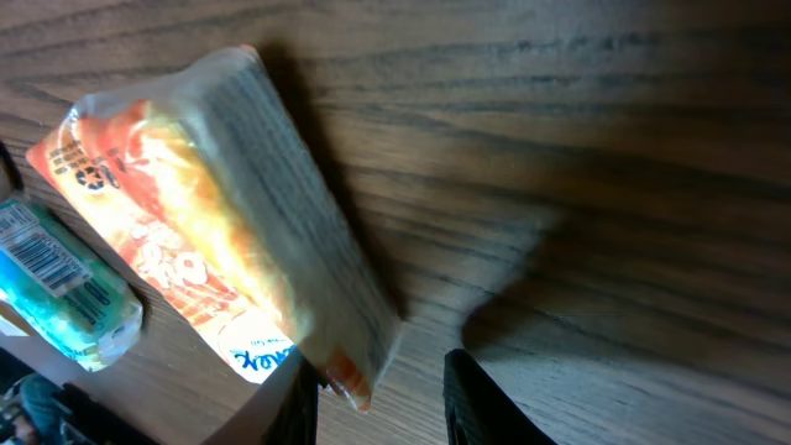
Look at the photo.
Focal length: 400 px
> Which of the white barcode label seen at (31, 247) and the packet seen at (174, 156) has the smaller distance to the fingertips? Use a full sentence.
Of the white barcode label seen at (31, 247) and the packet seen at (174, 156), the one the claw is nearest to is the packet.
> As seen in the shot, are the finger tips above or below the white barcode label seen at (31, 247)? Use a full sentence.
In the shot, the finger tips are below the white barcode label seen at (31, 247).
